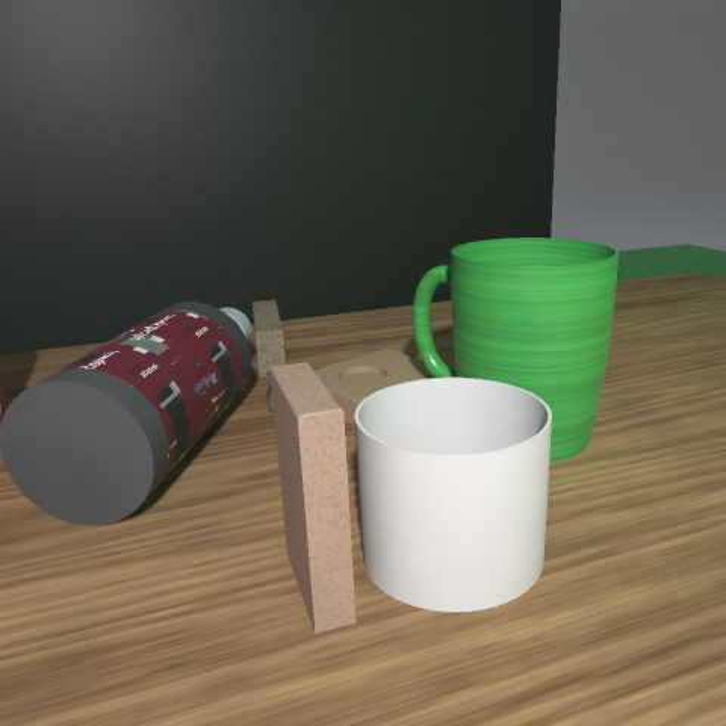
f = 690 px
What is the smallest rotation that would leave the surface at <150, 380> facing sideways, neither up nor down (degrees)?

46

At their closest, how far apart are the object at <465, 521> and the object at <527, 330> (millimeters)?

41

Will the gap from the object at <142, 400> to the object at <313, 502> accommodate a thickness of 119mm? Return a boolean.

False

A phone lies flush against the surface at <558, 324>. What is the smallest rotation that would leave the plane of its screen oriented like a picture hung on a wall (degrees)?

1

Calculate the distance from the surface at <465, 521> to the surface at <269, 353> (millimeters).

267

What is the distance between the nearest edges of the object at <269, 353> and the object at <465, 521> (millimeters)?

196

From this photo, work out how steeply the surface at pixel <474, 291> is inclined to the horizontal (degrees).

89

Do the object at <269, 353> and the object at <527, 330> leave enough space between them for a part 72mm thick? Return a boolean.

True

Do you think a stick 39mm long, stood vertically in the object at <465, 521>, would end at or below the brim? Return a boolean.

True

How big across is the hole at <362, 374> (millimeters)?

30

